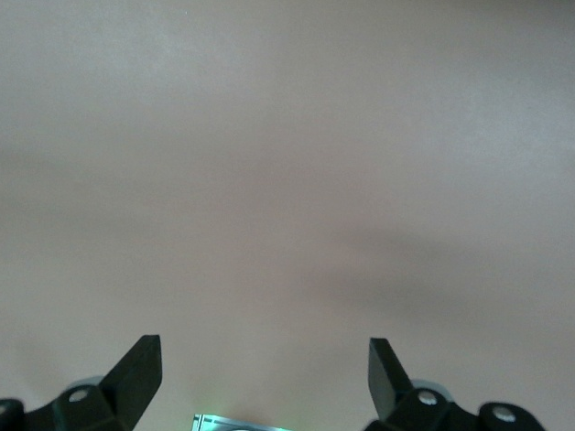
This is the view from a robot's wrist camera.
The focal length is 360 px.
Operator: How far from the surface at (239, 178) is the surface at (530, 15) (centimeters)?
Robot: 49.1 centimeters
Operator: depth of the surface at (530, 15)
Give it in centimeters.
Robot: 50.4 centimeters
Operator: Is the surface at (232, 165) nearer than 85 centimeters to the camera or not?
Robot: Yes
